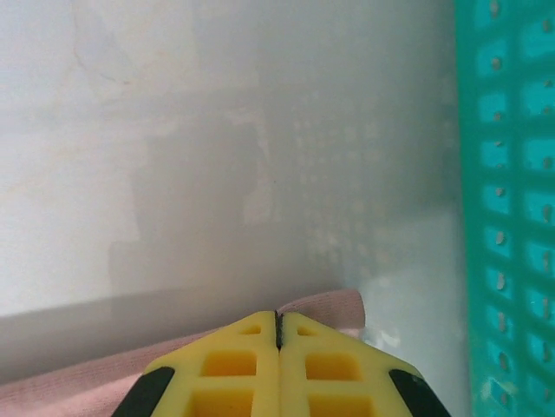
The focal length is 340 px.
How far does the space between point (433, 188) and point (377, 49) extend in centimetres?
4.6

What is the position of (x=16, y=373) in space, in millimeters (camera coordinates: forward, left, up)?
(91, 70, -44)

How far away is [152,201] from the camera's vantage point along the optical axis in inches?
3.60

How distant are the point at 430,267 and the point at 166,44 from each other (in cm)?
10.3

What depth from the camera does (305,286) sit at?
0.342ft

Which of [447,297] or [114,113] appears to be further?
[447,297]

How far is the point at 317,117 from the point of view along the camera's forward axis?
0.097 metres

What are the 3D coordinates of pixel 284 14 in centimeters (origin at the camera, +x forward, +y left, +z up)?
(9.1, -0.2, 5.2)

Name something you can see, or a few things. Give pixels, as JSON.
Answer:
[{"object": "teal perforated basket", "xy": [507, 174]}]

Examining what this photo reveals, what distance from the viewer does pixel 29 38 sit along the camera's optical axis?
80 mm

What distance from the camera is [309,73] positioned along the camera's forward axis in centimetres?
9.5

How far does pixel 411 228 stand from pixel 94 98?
9.8 cm

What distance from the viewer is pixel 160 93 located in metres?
0.088

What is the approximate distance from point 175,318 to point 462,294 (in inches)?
3.76

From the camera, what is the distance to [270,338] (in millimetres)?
75

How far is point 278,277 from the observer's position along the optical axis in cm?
10.2

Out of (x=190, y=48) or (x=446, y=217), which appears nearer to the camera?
(x=190, y=48)
